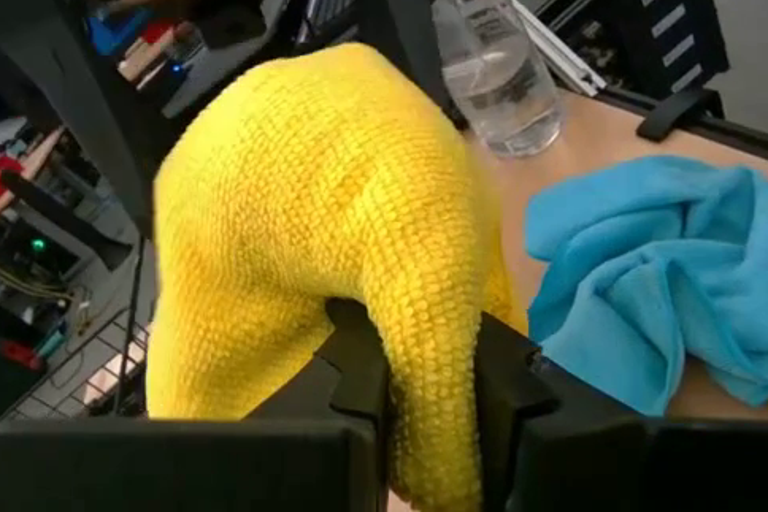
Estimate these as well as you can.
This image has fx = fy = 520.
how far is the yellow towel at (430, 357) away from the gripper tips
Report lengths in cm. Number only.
3.4
